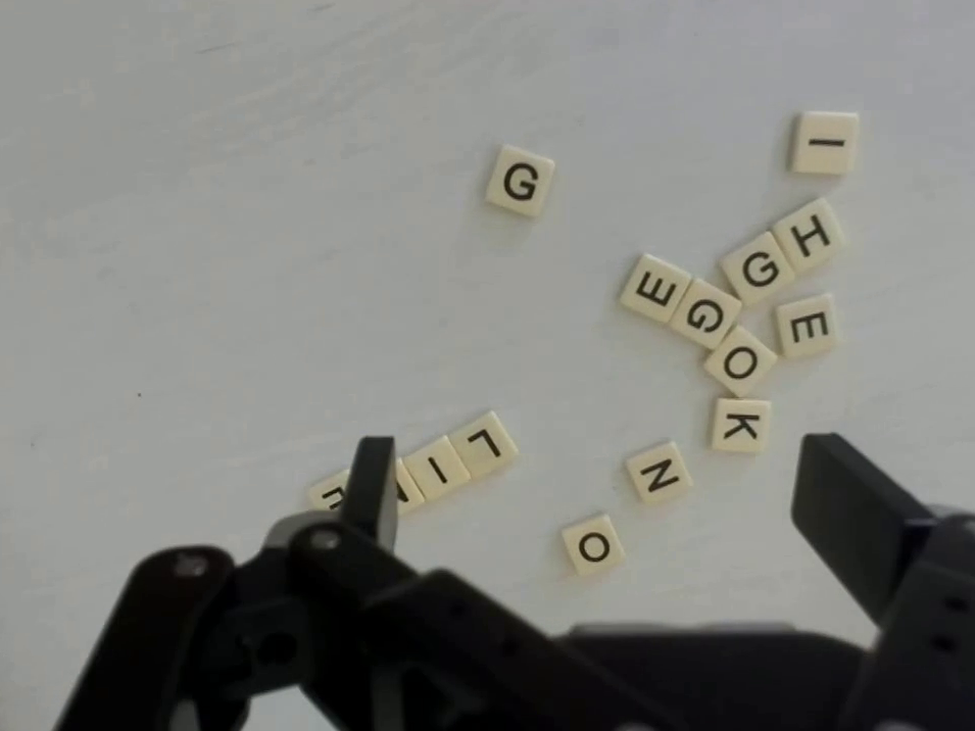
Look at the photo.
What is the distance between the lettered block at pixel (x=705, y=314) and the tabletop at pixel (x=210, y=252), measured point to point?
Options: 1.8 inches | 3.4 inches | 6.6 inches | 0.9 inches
6.6 inches
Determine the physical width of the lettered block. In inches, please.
0.8 inches
